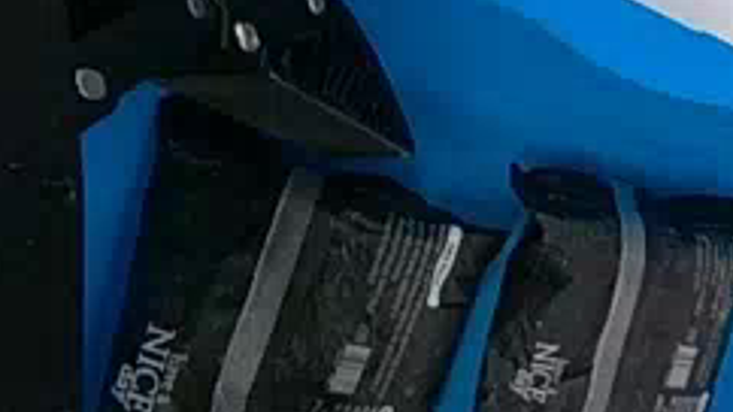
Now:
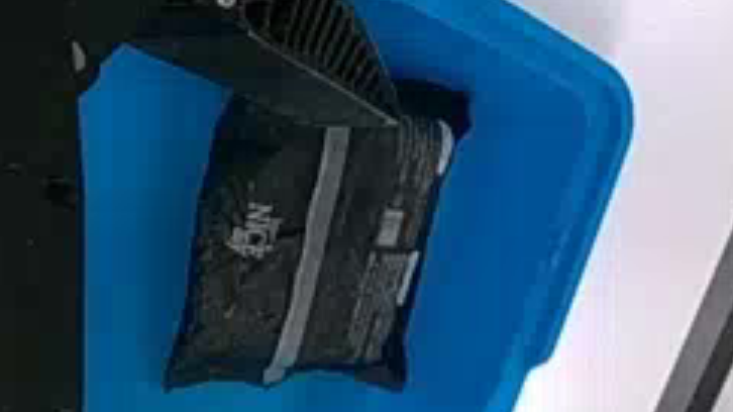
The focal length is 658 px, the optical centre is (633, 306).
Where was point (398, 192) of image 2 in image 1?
[693, 326]
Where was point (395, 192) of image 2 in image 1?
[689, 326]
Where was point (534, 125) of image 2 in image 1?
out of view
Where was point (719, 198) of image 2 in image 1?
out of view
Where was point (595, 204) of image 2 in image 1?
out of view
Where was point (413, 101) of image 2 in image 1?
[706, 218]
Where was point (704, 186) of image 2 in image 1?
out of view
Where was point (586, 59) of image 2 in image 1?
out of view
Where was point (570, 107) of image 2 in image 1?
out of view
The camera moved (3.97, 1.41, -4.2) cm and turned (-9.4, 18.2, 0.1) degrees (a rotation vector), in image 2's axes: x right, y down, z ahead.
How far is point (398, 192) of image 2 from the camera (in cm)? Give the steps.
Match in image 1: (693, 326)
Lens distortion: small
Corrected for the turn = (693, 326) rotated by (9.4, -18.2, -0.1) degrees = (480, 216)
Parallax in x = 480 - 398 = 82 px
Pixels from centre = 480 - 633 = -153 px
Depth = (focal length * move right - pixels from centre * move ahead) / parallax = (658 * 3.97 - (-153) * (-4.2)) / 82 = (2612.26 - 642.6) / 82 = 1969.66 / 82 = 24.0 cm
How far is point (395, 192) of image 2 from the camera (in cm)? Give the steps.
Match in image 1: (689, 326)
Lens distortion: small
Corrected for the turn = (689, 326) rotated by (9.4, -18.2, -0.1) degrees = (476, 216)
Parallax in x = 476 - 395 = 81 px
Pixels from centre = 476 - 633 = -157 px
Depth = (focal length * move right - pixels from centre * move ahead) / parallax = (658 * 3.97 - (-157) * (-4.2)) / 81 = (2612.26 - 659.4) / 81 = 1952.86 / 81 = 24.1 cm
